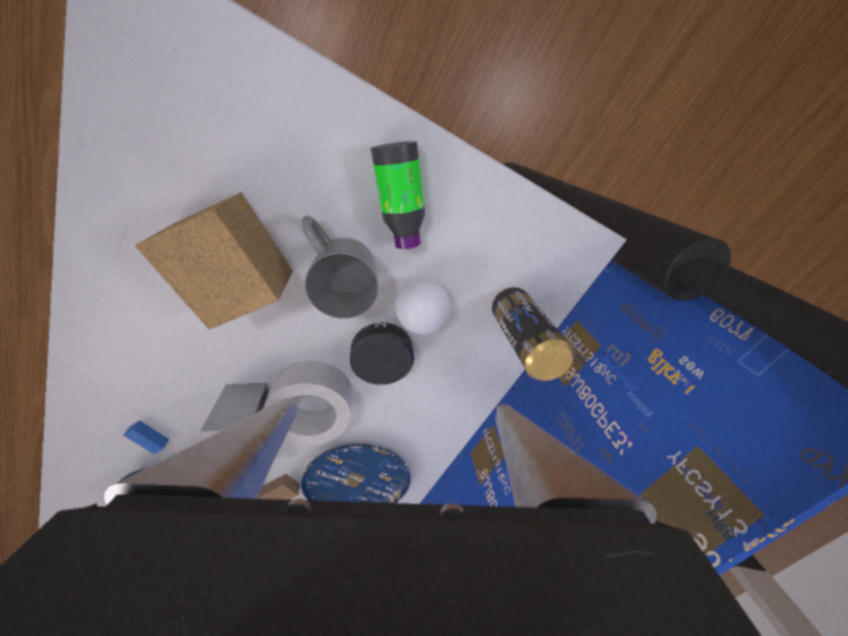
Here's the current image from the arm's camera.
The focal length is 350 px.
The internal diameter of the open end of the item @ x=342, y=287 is 7.5 cm.
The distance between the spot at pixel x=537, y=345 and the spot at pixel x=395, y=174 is 21.9 cm.
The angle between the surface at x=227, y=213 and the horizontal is 90 deg.
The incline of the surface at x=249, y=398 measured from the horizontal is 90 deg.
